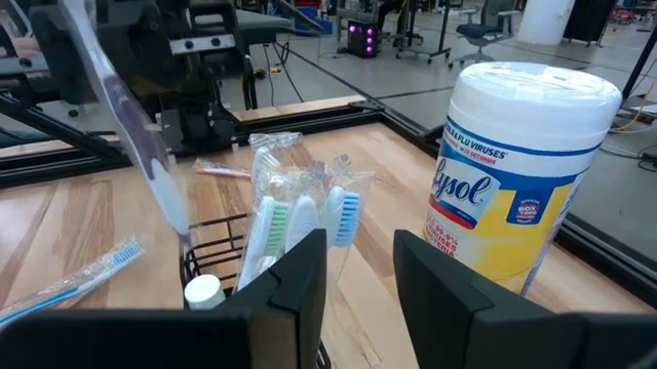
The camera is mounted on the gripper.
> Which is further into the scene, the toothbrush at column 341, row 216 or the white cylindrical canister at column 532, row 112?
The white cylindrical canister.
